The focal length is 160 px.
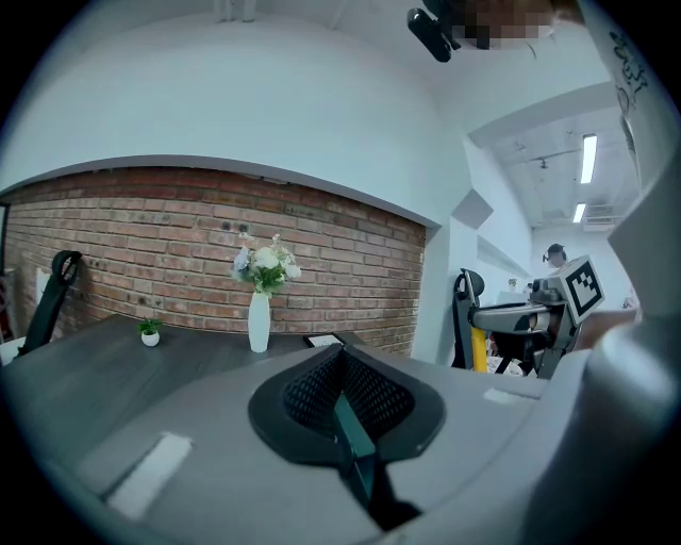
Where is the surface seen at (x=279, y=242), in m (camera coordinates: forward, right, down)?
(0.657, -0.268, -0.122)

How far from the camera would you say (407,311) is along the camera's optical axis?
0.98 m

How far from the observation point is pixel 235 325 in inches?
23.27

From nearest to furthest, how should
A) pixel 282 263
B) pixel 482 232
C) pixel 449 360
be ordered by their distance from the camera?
pixel 282 263
pixel 449 360
pixel 482 232

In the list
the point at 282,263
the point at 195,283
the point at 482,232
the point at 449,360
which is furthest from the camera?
the point at 482,232

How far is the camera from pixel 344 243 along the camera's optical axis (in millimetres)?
779

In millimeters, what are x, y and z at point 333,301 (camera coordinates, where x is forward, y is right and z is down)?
(770, -40, 152)

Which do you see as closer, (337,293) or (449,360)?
(337,293)

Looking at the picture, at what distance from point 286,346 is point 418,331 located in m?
0.86

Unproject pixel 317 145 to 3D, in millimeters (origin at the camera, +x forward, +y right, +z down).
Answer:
(563, -100, -520)

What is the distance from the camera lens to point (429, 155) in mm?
845

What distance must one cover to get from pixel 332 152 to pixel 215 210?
54.5 cm

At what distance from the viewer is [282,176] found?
0.57m

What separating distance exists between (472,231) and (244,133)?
4.757 feet

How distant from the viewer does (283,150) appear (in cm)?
51.2

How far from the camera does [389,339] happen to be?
93.1cm

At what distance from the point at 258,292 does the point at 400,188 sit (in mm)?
797

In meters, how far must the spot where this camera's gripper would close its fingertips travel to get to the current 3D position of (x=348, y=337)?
0.66

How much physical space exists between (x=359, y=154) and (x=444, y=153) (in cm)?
70.5

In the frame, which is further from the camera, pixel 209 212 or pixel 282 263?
pixel 209 212

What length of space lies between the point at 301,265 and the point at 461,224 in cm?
102.9

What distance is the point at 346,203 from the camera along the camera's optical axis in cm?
77.1

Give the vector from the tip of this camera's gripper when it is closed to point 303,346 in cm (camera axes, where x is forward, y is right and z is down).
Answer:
(48.4, -15.9, 24.9)

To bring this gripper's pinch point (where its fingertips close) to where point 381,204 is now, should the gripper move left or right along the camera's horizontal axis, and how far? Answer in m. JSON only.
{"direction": "right", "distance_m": 0.189}

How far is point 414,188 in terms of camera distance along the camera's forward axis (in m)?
0.79

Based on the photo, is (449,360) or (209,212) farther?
(449,360)

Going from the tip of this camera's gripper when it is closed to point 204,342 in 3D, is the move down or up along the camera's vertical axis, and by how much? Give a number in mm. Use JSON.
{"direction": "down", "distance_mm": 209}
